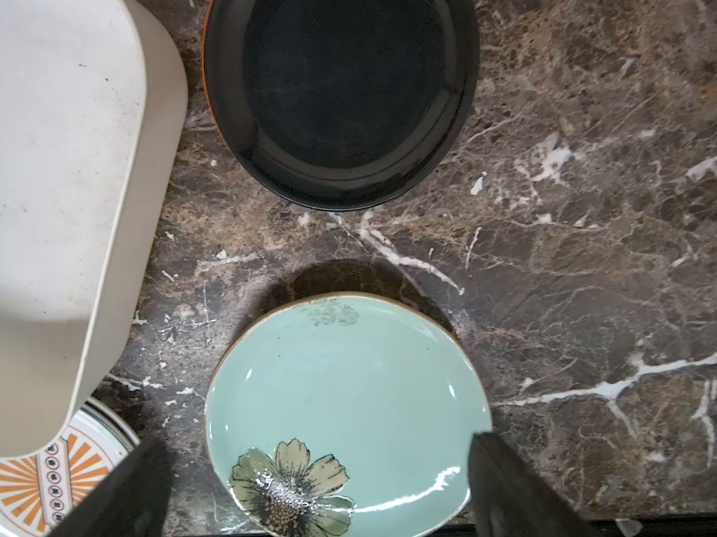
Please give distance of the surface at column 675, row 1 from the black plate seen at column 343, row 54.
=> 18.8 centimeters.
Checking: how far is the black plate seen at column 343, row 54 from my camera right now?
=> 22.0 centimeters.
The surface at column 9, row 360 to the surface at column 143, row 415, how far?
=> 10.5 centimeters.
